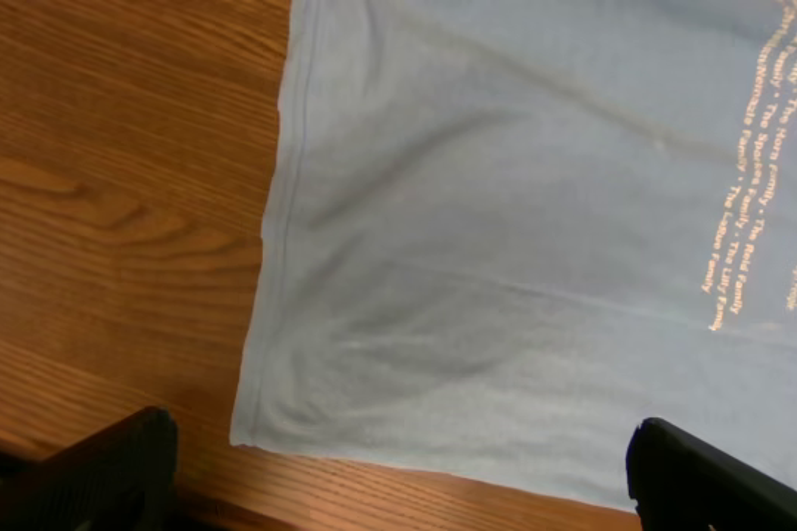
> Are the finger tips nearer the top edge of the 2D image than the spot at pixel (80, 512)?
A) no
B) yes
B
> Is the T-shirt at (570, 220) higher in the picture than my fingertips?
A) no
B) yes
B
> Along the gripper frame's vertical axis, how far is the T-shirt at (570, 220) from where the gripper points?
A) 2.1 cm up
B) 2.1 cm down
B
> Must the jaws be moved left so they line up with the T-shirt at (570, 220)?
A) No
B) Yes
A
